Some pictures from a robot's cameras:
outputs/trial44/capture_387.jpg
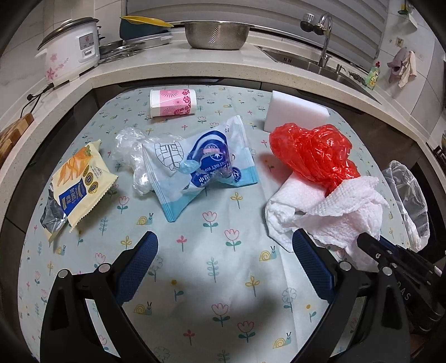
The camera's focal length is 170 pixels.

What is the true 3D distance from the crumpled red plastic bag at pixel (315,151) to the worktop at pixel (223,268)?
Estimated: 0.156 metres.
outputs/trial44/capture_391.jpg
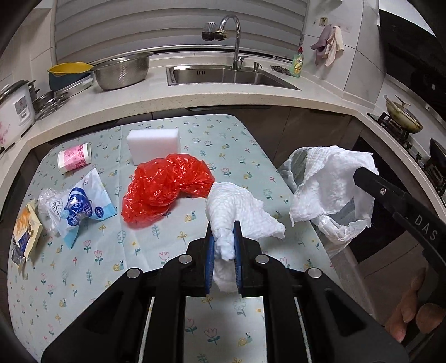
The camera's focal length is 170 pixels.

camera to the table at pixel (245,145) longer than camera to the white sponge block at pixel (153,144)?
yes
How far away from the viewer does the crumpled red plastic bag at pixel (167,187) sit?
Around 0.231 metres.
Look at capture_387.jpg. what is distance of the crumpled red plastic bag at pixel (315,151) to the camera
The crumpled red plastic bag at pixel (315,151) sits about 0.170 metres away.
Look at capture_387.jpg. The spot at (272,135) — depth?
Roughly 0.207 metres from the viewpoint.
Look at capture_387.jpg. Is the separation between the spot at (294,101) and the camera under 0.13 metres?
no
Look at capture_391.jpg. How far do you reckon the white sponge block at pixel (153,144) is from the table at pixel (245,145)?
Best guess: 0.207 metres.
